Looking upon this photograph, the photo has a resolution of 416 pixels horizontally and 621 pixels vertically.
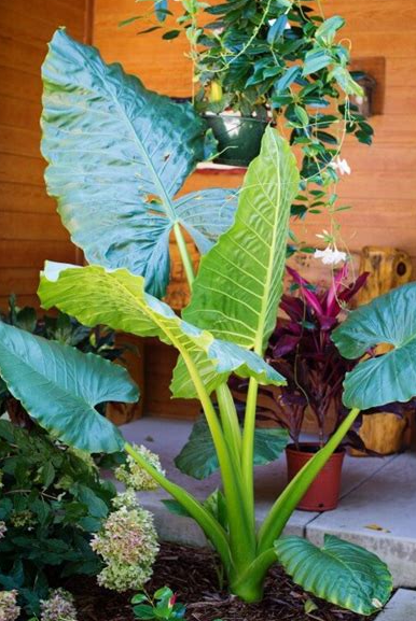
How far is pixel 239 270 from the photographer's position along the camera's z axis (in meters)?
2.83

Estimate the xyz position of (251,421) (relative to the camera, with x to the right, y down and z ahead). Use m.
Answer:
(0.13, 0.32, 3.07)

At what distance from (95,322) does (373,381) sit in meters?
0.78

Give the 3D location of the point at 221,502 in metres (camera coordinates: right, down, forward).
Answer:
(0.04, 0.57, 3.18)

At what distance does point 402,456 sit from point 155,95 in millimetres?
2135

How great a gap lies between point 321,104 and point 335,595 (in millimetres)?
1384

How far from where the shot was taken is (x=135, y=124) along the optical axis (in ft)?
10.9

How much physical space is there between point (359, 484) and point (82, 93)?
1.87 metres

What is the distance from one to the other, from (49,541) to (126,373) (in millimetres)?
504

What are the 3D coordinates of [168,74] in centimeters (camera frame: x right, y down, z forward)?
(-20, -119, 539)

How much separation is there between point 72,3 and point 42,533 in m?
3.26

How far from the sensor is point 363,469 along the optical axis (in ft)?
14.4

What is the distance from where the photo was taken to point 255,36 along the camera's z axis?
3.18 m

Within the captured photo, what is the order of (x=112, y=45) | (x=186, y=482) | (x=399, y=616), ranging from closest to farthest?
(x=399, y=616) → (x=186, y=482) → (x=112, y=45)

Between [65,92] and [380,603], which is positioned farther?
[65,92]

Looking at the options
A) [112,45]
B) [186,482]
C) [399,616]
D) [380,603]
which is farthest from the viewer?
[112,45]

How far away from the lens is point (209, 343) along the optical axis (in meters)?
2.44

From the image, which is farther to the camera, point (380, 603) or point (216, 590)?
point (216, 590)

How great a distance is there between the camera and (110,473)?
4.20 m

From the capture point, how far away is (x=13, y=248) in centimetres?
494

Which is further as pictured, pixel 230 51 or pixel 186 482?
pixel 186 482

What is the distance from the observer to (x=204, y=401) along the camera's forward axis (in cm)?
294

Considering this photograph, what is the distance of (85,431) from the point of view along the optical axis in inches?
106
